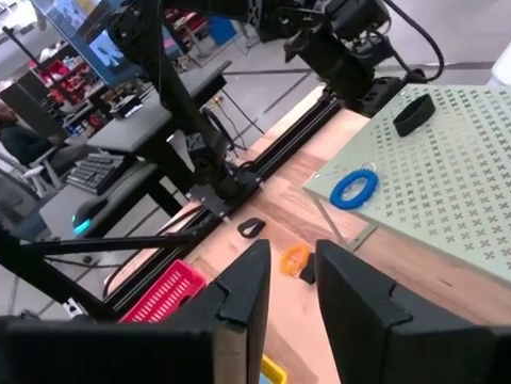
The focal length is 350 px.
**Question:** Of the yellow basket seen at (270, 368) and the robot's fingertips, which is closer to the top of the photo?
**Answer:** The robot's fingertips.

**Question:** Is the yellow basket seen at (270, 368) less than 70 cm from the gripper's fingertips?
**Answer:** Yes.

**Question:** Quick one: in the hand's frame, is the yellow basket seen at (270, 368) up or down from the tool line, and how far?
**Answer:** Down by 25.7 cm.

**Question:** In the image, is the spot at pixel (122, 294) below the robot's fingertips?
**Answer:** Yes.

